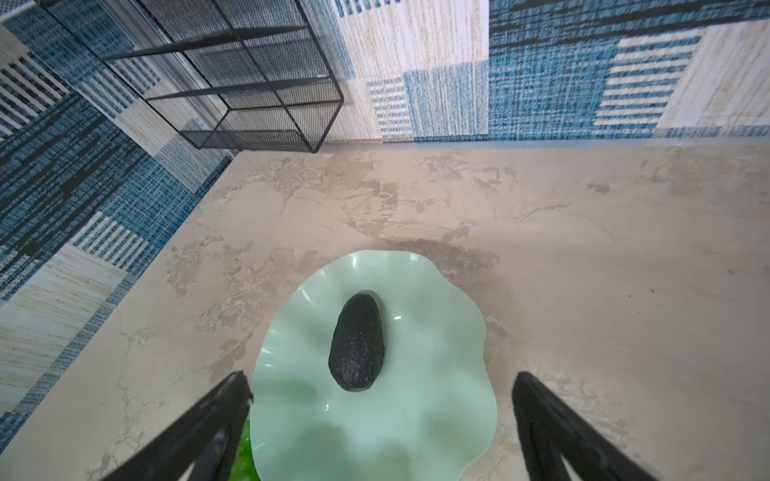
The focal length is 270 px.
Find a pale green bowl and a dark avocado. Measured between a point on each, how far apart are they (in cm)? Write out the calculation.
Pale green bowl: pixel (410, 429), depth ~ 25.9 cm
Dark avocado: pixel (357, 354), depth ~ 26.8 cm
Offset in the image plane ~ 8.2 cm
Depth offset = 26.8 - 25.9 = 0.9 cm
Straight-line distance = sqrt(offset in the image plane**2 + depth offset**2) = sqrt(8.2**2 + 0.9**2) = 8.2 cm
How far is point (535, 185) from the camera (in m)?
0.366
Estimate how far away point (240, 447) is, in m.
0.243
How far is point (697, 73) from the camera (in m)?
0.308
